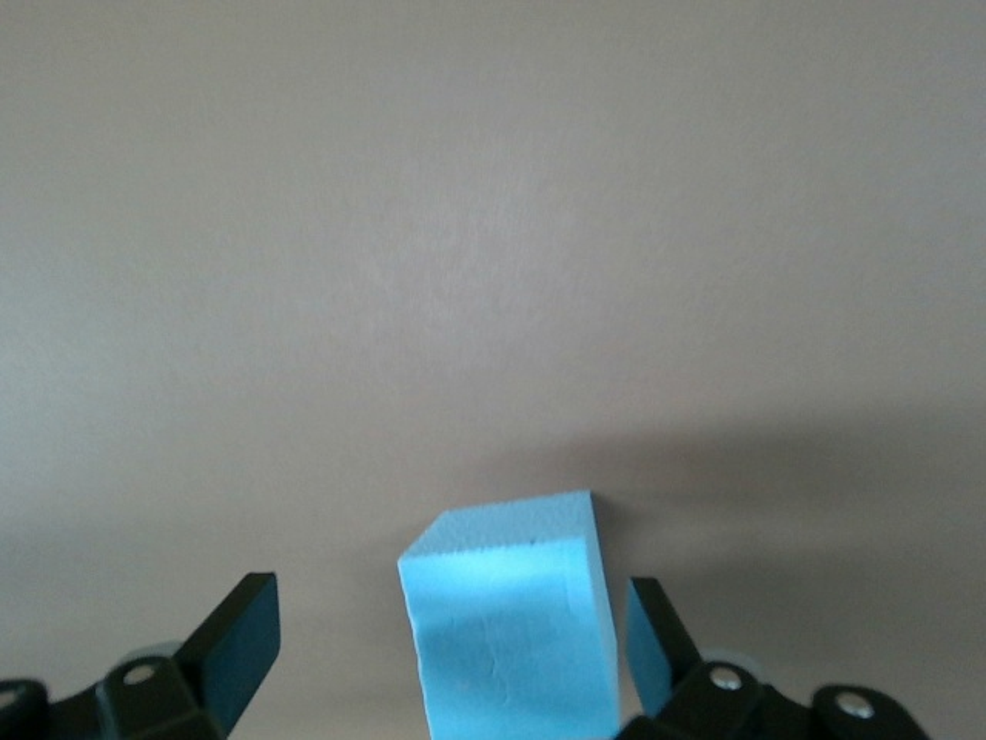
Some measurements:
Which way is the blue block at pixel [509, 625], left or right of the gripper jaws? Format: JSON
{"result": "right"}

